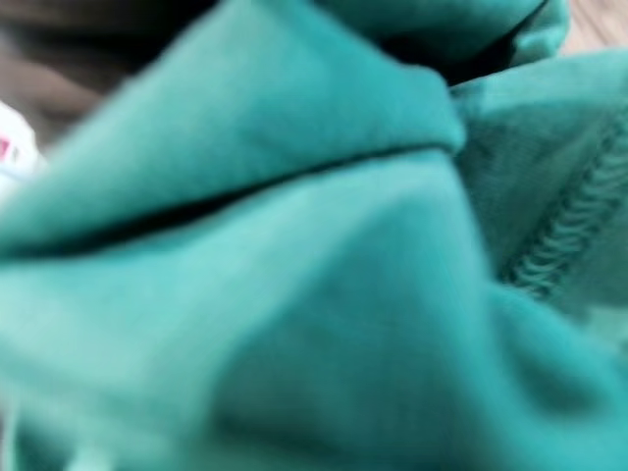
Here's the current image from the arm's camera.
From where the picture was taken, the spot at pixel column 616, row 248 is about five centimetres away.
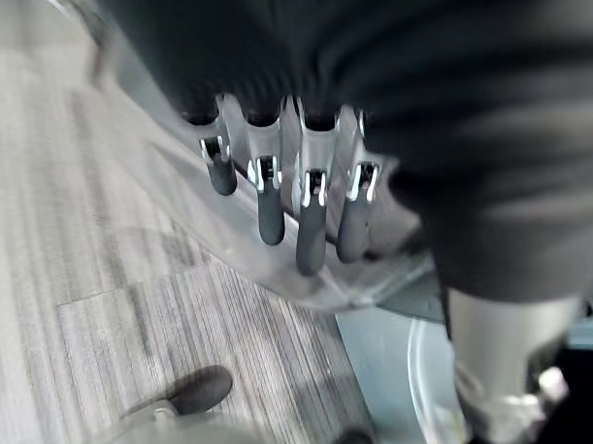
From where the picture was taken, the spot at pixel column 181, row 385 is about fifty-two centimetres away.
